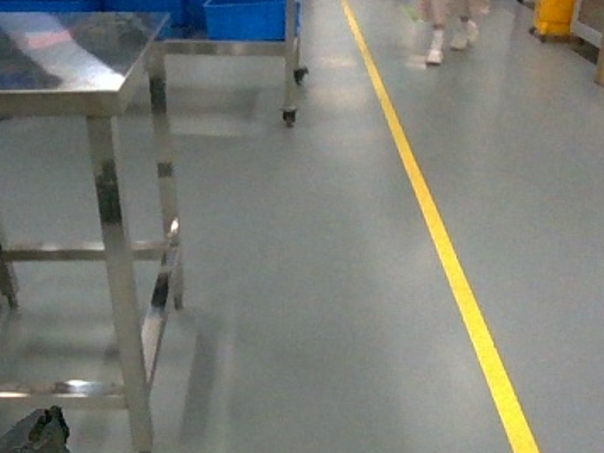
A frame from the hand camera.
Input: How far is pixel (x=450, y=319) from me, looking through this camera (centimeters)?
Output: 186.9
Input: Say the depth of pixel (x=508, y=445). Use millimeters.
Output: 1446
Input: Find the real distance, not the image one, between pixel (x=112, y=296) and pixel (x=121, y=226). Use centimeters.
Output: 13.8
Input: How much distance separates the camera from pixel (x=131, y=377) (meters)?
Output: 1.253
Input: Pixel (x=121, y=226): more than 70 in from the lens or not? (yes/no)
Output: no
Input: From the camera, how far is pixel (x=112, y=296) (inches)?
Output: 45.8
